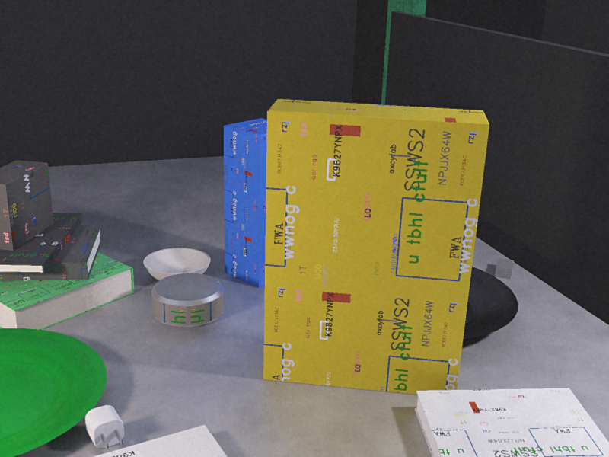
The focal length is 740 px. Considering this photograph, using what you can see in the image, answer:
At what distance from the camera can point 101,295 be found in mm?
907

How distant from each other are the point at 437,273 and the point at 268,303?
168 millimetres

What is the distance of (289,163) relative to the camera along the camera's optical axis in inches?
26.82

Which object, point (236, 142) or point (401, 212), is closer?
point (401, 212)

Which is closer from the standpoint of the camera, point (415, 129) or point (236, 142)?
point (415, 129)

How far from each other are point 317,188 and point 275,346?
17.5 cm

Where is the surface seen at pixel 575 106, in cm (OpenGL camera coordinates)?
(39.3, 17.7, -107.5)

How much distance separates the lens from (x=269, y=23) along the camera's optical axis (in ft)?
4.910

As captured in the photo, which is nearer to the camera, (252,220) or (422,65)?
(252,220)

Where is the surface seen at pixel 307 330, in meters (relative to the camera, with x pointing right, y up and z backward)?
(0.003, -0.101, -0.740)

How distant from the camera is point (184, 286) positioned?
2.910ft

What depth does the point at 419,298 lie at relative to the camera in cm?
71.2

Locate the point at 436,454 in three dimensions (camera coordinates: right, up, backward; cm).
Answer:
(11.6, -19.8, -65.1)

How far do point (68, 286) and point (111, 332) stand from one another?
3.22 inches

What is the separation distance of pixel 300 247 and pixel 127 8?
87.5cm

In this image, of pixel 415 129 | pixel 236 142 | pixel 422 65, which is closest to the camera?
pixel 415 129

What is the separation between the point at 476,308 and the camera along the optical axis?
924mm

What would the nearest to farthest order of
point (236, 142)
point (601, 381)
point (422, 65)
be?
point (601, 381), point (236, 142), point (422, 65)

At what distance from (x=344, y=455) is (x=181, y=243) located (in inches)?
20.86

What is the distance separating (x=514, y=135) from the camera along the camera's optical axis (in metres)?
1.220

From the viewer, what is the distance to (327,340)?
741 mm

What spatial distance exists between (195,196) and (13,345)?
55.8 cm

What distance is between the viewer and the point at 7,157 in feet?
4.650
